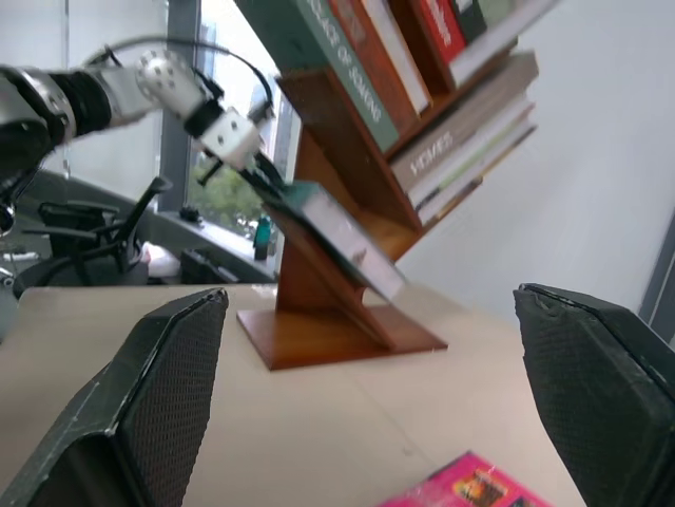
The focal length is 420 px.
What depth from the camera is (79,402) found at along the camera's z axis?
0.06m

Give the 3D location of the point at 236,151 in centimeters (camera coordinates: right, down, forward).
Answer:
(-10.4, -11.1, 45.3)

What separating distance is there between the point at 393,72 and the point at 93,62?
0.32m

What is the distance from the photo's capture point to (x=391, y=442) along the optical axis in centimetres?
39.2

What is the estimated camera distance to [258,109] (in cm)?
48.5

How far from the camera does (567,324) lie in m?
0.08

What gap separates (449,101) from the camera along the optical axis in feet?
1.63

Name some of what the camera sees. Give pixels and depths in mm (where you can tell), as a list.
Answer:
- book (338,226): 456 mm
- bookshelf (338,311)

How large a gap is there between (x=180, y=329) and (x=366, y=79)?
1.403 ft

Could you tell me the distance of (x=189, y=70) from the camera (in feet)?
1.44

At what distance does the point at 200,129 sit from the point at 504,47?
1.264 ft

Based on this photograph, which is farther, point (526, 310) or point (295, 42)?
point (295, 42)

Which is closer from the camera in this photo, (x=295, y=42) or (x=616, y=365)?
(x=616, y=365)

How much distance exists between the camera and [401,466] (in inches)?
14.39

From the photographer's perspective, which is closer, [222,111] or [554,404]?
[554,404]

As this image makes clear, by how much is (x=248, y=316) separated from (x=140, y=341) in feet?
1.75

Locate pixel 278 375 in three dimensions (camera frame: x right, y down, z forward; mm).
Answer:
(-61, 138, 472)

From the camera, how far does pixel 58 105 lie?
1.205ft
